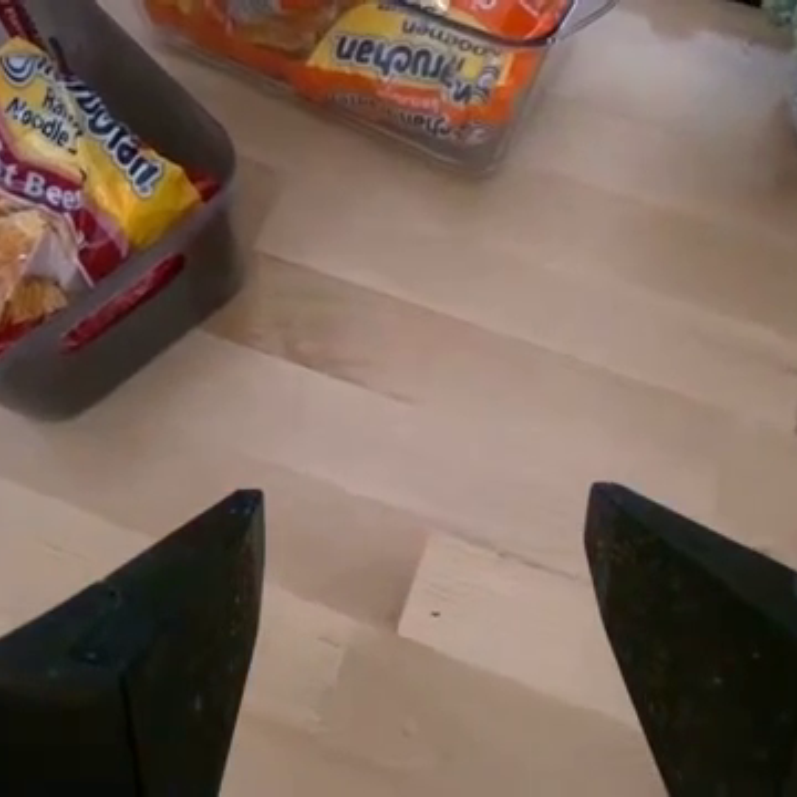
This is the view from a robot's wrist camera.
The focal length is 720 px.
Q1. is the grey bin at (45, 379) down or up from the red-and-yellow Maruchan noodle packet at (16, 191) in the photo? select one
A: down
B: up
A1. A

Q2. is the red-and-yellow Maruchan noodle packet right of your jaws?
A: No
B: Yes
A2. A

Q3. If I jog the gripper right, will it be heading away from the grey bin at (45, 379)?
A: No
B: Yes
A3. B

